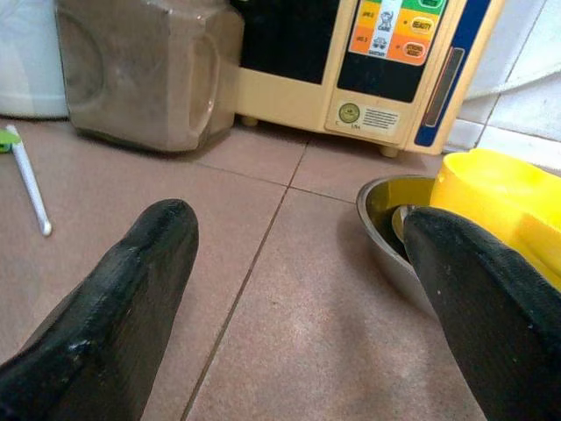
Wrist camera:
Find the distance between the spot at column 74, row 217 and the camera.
I'd estimate 7.7 in.
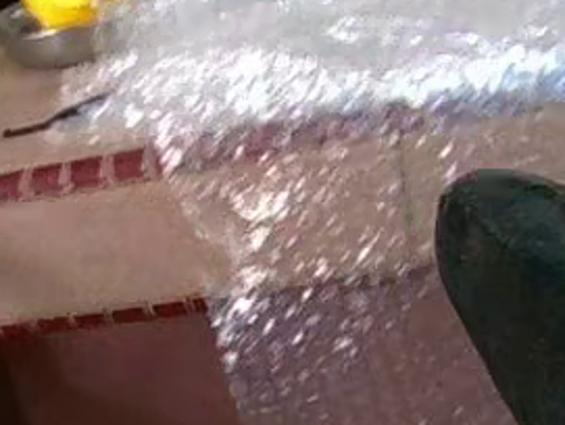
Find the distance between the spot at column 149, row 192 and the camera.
I'd estimate 14.5 in.
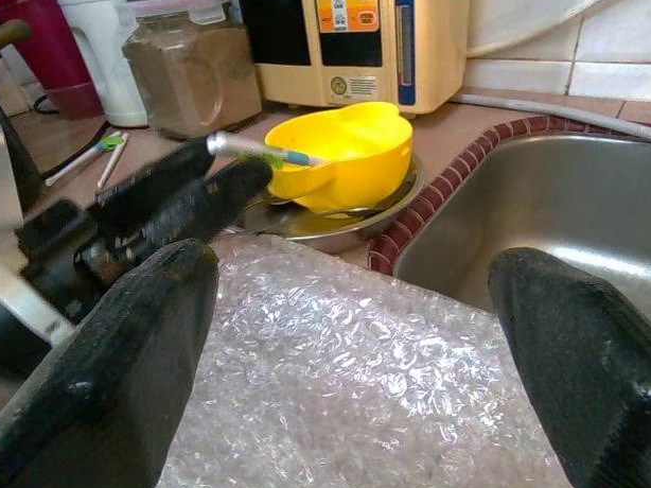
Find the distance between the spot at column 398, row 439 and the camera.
I'd estimate 5.6 in.
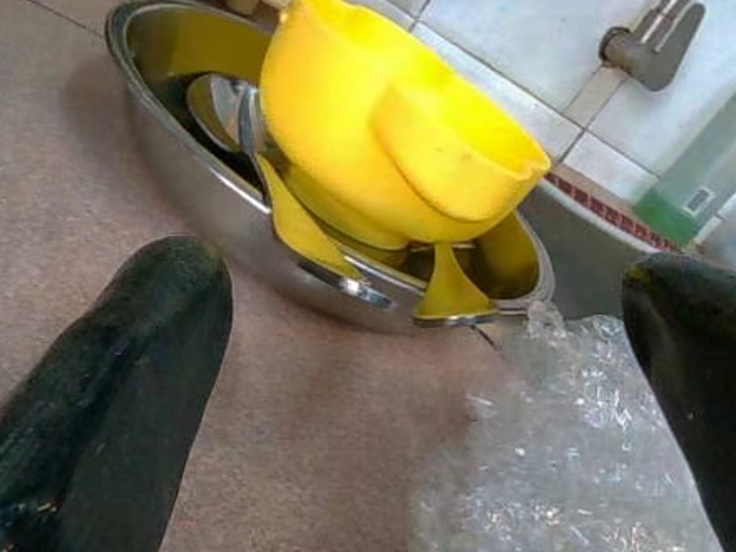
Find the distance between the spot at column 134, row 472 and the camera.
I'd estimate 2.8 in.
